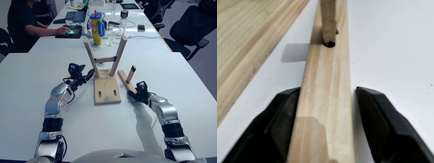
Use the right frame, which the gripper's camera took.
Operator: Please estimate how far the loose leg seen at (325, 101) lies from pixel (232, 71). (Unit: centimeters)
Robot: 9.8 centimeters
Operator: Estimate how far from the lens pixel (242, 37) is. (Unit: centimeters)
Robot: 11.2 centimeters
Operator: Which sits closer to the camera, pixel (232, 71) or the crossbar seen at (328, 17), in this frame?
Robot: the crossbar seen at (328, 17)
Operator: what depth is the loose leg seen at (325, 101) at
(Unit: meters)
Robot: 0.072 meters
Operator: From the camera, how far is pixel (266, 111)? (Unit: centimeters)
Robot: 6.3 centimeters
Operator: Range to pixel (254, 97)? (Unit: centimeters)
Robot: 9.7 centimeters
